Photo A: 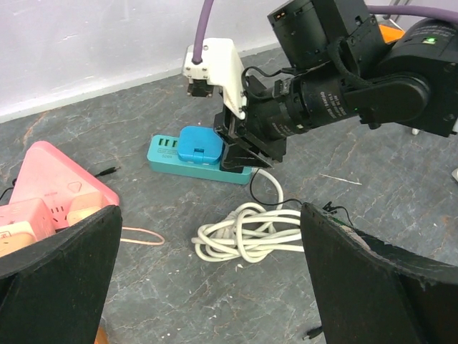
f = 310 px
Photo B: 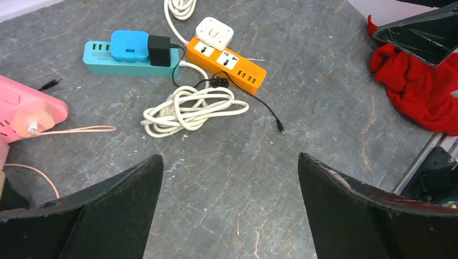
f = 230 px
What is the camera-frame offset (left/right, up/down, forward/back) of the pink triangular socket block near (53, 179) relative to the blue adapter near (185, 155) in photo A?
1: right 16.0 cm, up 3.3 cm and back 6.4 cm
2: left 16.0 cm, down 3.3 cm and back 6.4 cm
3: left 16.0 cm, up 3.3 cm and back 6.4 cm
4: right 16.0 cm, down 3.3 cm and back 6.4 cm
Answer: 2
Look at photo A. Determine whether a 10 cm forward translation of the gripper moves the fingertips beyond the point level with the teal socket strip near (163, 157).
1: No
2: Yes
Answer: 1
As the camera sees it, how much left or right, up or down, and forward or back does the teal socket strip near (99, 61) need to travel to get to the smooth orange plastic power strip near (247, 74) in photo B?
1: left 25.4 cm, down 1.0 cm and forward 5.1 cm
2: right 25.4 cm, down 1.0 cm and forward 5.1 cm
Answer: 2
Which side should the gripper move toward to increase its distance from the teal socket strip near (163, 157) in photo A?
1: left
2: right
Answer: 2
